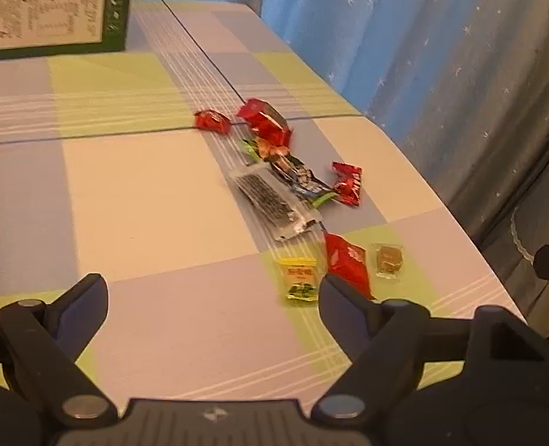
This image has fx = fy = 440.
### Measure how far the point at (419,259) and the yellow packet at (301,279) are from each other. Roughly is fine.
6 in

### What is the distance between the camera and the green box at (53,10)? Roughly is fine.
17 in

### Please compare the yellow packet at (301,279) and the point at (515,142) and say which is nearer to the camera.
the yellow packet at (301,279)

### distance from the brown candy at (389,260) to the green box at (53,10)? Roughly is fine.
19 in

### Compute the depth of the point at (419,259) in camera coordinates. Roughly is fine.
16 in

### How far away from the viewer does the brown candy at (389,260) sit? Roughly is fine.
15 in

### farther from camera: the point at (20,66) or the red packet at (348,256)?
the point at (20,66)

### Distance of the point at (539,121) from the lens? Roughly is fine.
45 in

